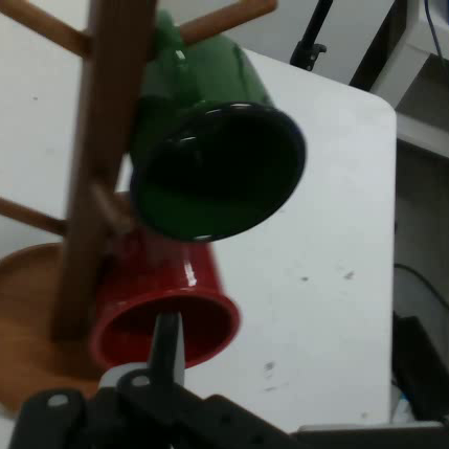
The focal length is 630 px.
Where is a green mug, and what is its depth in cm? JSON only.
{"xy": [219, 157], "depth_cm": 37.2}
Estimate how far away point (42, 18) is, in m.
0.257
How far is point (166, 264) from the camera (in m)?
0.385
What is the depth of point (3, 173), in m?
0.558
